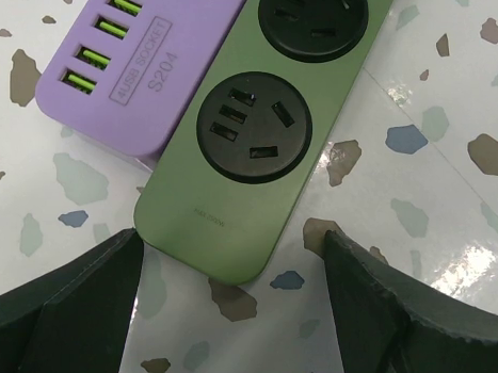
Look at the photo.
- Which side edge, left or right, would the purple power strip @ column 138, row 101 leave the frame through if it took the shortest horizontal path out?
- left
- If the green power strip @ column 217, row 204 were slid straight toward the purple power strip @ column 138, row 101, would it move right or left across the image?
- left
